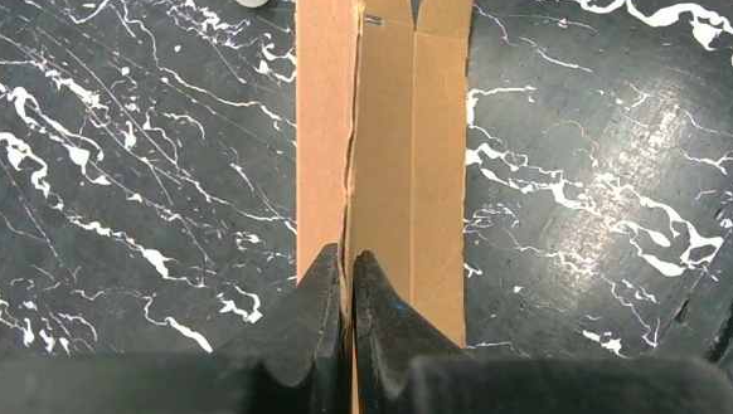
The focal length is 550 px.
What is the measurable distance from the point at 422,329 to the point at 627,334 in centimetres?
33.8

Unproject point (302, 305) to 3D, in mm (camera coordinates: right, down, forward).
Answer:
(-11, 18, 99)

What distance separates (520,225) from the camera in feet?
1.259

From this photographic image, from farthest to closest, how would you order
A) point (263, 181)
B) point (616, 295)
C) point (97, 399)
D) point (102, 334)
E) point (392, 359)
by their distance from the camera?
point (102, 334) > point (263, 181) > point (616, 295) > point (392, 359) > point (97, 399)

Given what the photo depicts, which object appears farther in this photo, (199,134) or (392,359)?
(199,134)

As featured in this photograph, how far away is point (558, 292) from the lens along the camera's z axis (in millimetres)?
381

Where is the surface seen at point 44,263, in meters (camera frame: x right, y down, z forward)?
(-0.270, 0.048, 0.450)

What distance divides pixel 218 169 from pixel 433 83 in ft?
0.585

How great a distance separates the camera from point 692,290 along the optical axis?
14.46 inches

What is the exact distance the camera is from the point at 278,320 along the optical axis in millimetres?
93

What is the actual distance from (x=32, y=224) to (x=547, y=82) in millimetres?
426

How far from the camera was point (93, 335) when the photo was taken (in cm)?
44.4

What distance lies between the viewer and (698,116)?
1.187ft

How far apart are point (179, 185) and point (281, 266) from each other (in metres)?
0.104

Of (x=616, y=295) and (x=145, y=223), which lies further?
(x=145, y=223)

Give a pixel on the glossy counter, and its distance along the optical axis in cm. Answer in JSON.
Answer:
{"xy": [603, 218], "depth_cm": 37.4}

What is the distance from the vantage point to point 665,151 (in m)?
0.366

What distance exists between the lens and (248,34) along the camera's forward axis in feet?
1.357
